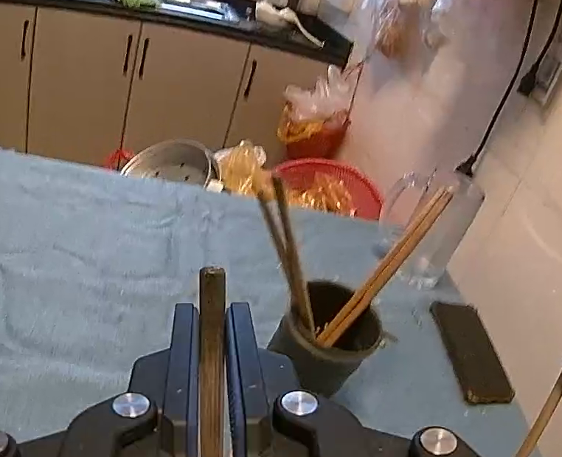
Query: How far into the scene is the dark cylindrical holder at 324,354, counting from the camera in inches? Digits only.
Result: 12.7
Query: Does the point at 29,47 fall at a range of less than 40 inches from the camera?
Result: No.
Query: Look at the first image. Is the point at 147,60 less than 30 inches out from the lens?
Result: No.
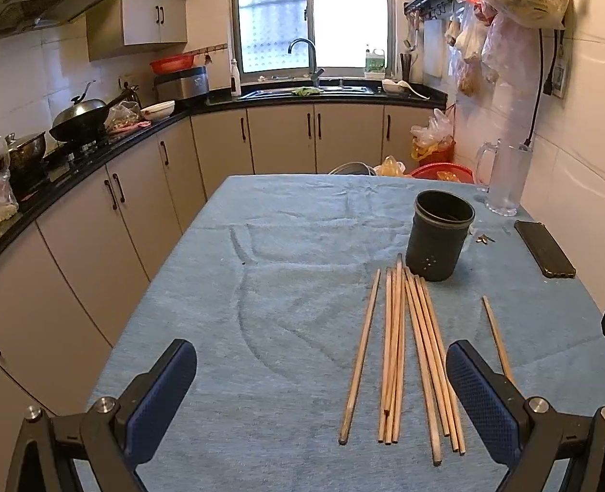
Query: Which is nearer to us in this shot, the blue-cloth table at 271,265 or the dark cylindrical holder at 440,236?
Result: dark cylindrical holder
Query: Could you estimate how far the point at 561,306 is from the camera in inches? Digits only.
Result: 11.9
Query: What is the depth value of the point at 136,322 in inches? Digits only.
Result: 13.0
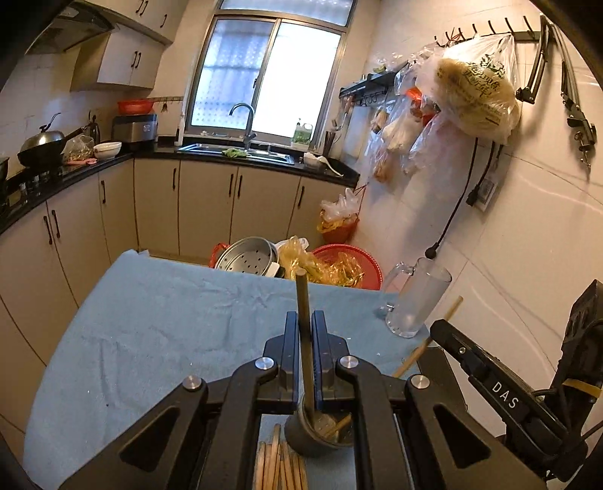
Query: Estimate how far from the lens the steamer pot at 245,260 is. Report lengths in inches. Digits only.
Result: 33.0
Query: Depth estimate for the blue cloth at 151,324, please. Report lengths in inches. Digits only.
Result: 11.7
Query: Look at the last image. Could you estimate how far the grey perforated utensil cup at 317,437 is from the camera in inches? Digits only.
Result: 6.1
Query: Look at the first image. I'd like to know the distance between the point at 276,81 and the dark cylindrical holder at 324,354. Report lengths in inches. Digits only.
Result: 51.3
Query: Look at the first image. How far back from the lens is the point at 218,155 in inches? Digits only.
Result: 38.8
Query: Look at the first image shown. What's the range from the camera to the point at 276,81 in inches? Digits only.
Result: 58.4
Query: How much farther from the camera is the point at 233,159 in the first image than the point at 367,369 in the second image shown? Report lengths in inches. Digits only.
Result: 26.8
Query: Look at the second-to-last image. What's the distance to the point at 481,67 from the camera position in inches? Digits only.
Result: 31.0
